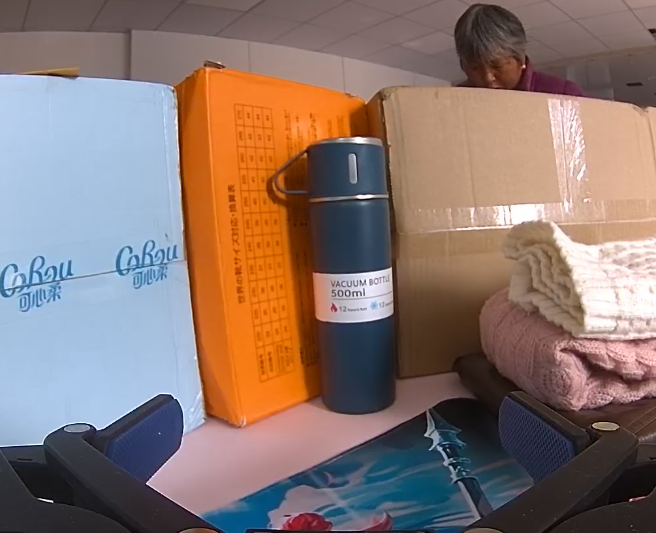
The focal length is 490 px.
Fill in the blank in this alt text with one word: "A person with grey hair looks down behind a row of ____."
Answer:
Boxes
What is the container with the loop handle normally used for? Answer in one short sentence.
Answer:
It is used to keep drinks hot or cold.
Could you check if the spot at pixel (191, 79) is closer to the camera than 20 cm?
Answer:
No.
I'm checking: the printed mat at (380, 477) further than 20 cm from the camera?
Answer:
Yes.
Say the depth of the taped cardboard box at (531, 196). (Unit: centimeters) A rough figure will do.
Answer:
It's roughly 46 cm from the lens.
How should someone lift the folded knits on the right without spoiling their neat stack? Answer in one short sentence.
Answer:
Slide a support under the whole stack and lift it slowly, keeping it level.
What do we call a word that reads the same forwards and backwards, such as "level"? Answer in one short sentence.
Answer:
It is called a palindrome.
